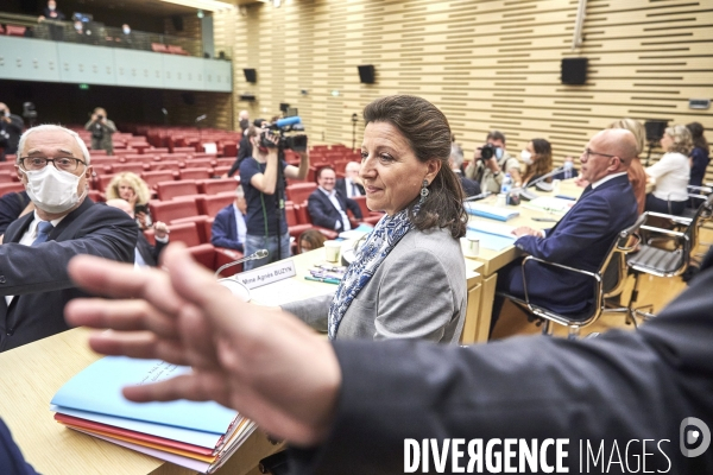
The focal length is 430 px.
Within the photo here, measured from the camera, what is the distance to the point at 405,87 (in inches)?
467

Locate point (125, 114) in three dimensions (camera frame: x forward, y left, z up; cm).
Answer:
(2025, 1087, 579)

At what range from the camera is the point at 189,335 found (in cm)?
33

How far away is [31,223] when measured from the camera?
69.7 inches

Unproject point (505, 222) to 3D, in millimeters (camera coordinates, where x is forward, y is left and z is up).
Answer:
(3467, -1201, 120)

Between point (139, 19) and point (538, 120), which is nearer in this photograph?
point (538, 120)

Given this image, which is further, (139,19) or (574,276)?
(139,19)

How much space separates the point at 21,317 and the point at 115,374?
27.1 inches

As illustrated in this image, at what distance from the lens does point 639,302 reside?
4.36 meters

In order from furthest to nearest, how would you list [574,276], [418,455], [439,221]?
[574,276] > [439,221] > [418,455]

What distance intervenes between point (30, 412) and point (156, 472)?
1.34ft

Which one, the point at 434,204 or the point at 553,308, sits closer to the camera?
the point at 434,204

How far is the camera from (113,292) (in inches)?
13.9

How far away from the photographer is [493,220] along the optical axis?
11.6 feet

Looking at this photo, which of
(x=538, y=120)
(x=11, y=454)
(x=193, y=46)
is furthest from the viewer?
(x=193, y=46)

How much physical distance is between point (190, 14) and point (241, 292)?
69.9 feet

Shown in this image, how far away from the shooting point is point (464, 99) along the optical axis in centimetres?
1066

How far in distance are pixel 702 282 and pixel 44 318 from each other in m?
1.82

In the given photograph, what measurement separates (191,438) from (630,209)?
2765mm

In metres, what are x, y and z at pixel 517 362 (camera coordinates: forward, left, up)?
(0.39, -0.15, -0.11)

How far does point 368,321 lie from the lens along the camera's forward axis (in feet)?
4.05

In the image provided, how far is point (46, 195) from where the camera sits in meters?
1.60

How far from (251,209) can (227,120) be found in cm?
1573
